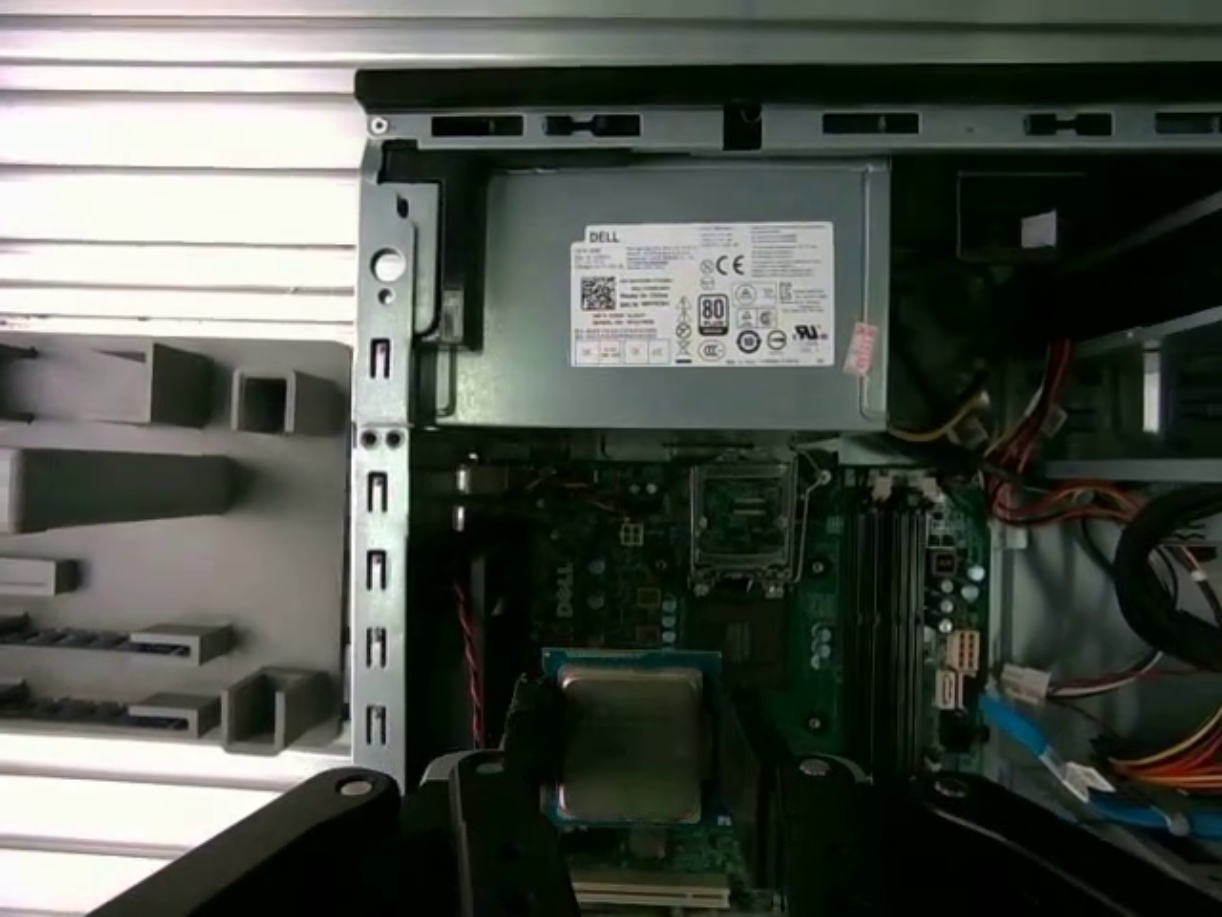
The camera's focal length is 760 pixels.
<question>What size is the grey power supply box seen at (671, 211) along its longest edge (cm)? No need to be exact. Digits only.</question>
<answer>12</answer>
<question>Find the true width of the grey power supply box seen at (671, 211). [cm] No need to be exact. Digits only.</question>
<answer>8</answer>
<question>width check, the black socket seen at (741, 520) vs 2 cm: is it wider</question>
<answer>yes</answer>
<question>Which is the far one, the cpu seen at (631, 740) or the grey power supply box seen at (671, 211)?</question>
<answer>grey power supply box</answer>
